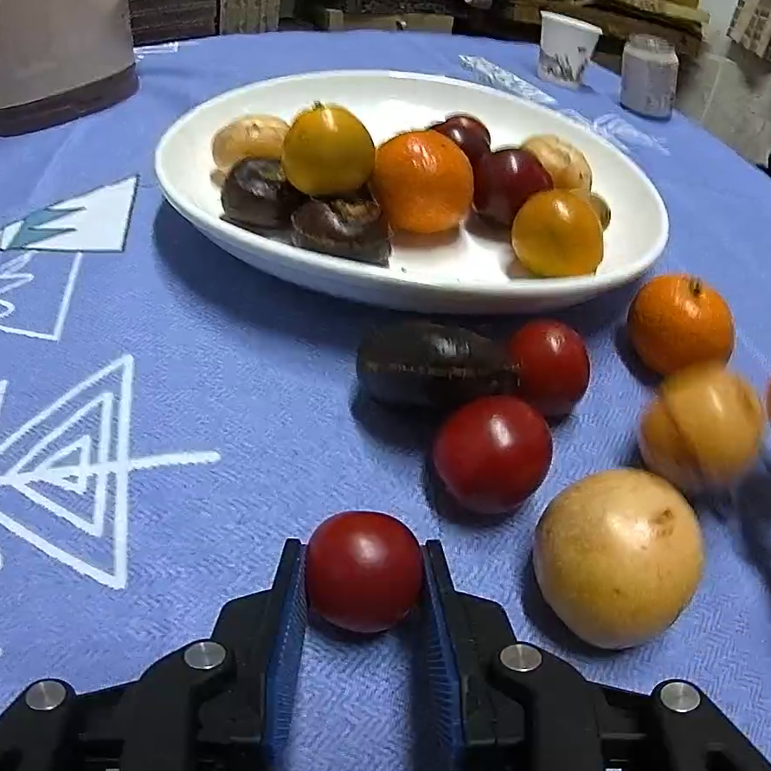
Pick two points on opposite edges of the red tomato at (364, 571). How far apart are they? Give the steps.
Real span: about 2.8 cm
Endpoints: (364, 510), (364, 634)
Apparent span = 634 - 510 = 124 px
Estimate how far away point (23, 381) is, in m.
0.17
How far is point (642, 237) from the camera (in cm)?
21.5
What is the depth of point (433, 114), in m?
0.32
